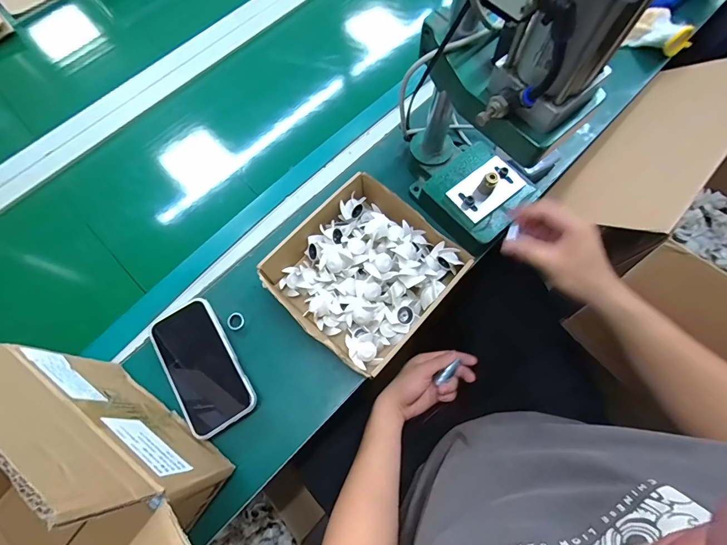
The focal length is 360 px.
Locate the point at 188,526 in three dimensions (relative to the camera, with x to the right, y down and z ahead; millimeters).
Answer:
(-182, 264, 372)

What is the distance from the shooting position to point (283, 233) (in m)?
0.549

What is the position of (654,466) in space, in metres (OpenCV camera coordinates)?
(0.219, 0.146, 0.270)

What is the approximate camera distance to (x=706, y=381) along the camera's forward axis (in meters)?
0.384

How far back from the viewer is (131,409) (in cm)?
39.0

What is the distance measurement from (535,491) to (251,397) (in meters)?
0.320

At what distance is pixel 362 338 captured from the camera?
0.464m

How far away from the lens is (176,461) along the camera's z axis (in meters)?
0.341

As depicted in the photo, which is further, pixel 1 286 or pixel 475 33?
pixel 1 286

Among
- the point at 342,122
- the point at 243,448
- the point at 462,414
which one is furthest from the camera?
the point at 462,414

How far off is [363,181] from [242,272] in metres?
0.220

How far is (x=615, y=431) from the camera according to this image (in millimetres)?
345

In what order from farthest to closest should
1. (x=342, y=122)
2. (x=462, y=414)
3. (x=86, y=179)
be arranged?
1. (x=86, y=179)
2. (x=462, y=414)
3. (x=342, y=122)

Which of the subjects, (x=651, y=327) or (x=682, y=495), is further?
(x=651, y=327)

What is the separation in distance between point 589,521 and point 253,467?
35.0 centimetres

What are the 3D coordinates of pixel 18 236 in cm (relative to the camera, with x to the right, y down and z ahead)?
(-115.6, -12.2, 120.3)

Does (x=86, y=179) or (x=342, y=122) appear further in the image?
(x=86, y=179)

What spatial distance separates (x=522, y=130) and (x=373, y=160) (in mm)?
297

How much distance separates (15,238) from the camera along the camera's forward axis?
119.5 centimetres

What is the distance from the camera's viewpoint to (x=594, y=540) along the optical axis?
0.809 feet

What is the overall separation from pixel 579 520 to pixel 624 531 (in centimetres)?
3.3

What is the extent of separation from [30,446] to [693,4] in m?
1.189

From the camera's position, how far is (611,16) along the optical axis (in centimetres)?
23.8
